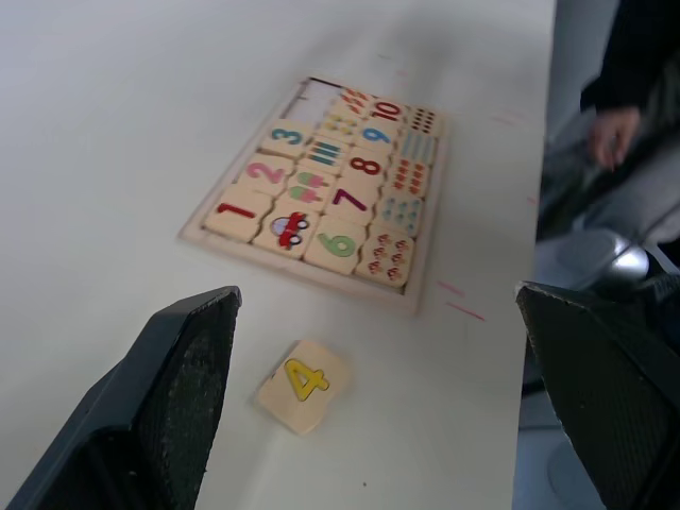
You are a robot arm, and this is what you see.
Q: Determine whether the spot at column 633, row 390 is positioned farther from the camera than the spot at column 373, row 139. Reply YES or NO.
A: NO
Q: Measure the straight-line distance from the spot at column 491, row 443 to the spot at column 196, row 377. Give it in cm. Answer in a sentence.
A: I get 15.4 centimetres.
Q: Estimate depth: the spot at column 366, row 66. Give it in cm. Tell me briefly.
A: Maybe 37.3 centimetres.
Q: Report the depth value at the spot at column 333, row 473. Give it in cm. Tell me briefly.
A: 16.3 centimetres, roughly.
